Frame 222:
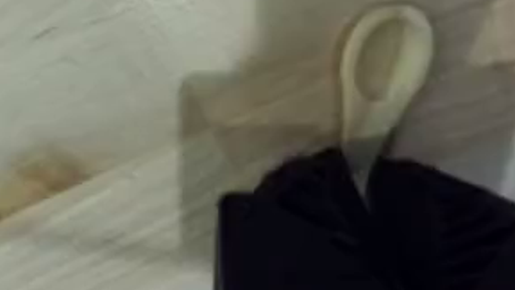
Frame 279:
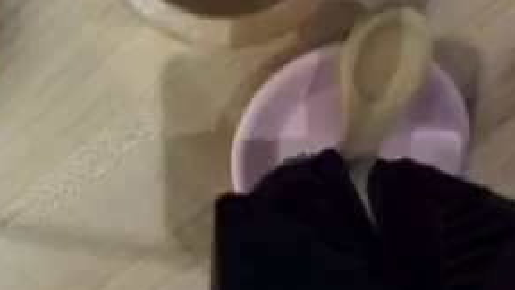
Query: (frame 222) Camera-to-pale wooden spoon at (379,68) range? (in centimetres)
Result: 19.7 centimetres
